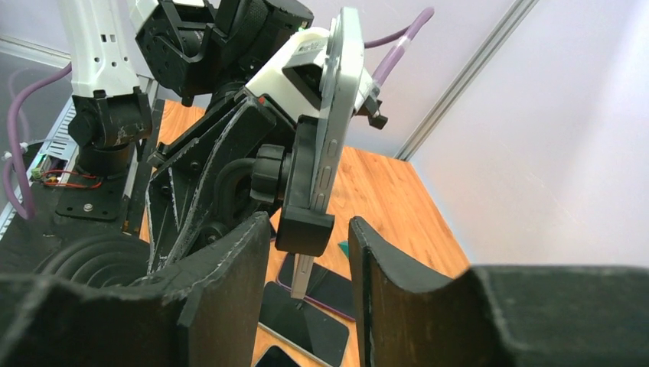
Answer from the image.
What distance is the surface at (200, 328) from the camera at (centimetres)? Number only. 6.7
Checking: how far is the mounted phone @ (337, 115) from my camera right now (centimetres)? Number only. 11.3
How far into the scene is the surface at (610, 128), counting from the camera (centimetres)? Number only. 60.0
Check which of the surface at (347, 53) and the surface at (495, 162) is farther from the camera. surface at (495, 162)
